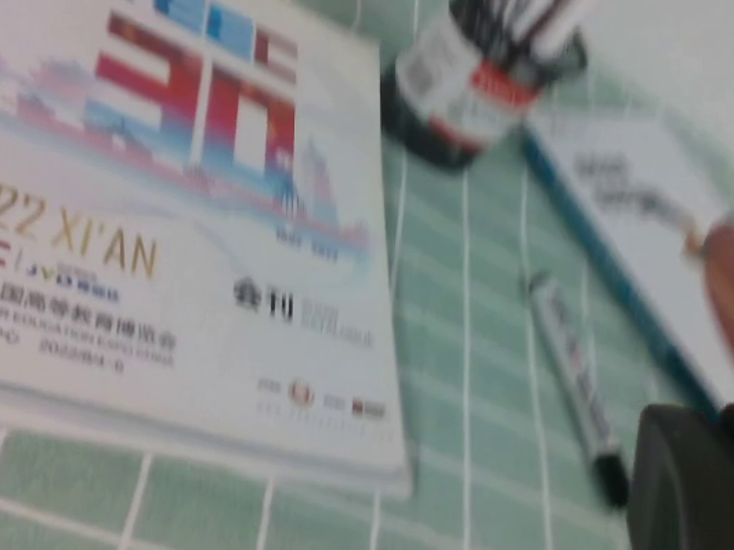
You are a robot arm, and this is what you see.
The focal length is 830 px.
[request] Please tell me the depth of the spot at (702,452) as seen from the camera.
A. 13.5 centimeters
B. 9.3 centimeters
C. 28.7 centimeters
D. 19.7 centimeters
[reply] B. 9.3 centimeters
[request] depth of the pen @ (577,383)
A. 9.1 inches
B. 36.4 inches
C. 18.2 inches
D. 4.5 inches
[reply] C. 18.2 inches
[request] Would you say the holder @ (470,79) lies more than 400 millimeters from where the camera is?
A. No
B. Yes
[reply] B. Yes
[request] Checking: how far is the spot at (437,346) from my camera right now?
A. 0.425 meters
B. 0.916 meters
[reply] A. 0.425 meters
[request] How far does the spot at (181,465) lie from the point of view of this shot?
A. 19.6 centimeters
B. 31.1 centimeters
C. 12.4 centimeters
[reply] B. 31.1 centimeters
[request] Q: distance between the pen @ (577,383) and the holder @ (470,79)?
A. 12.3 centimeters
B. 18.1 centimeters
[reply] B. 18.1 centimeters
